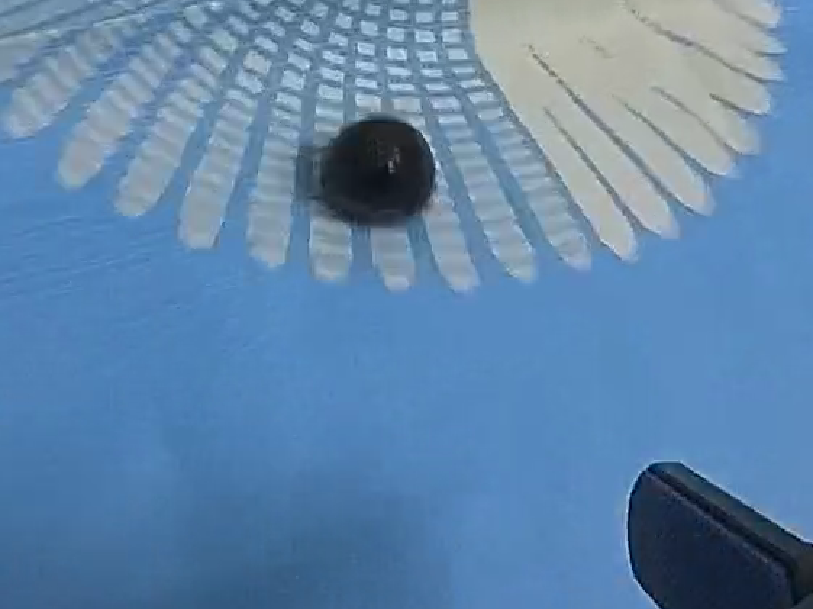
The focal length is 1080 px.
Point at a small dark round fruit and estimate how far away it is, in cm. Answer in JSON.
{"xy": [380, 171], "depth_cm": 24.5}
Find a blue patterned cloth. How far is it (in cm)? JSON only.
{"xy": [170, 432], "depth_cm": 22.0}
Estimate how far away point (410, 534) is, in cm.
21.4
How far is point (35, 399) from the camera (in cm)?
22.0
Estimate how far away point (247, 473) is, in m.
0.217
